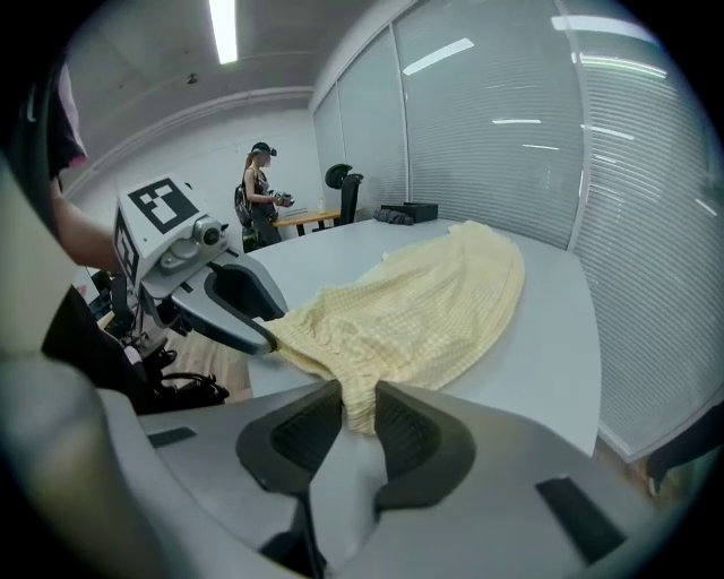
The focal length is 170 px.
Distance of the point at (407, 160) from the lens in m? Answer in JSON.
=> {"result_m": 1.06}
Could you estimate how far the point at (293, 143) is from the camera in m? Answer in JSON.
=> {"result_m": 2.22}
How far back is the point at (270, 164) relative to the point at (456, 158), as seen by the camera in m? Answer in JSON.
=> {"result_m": 1.49}
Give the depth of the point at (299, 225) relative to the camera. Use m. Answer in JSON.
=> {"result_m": 1.66}
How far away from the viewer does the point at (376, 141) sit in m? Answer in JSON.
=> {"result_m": 1.24}
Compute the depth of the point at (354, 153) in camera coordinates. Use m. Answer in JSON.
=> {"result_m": 1.58}
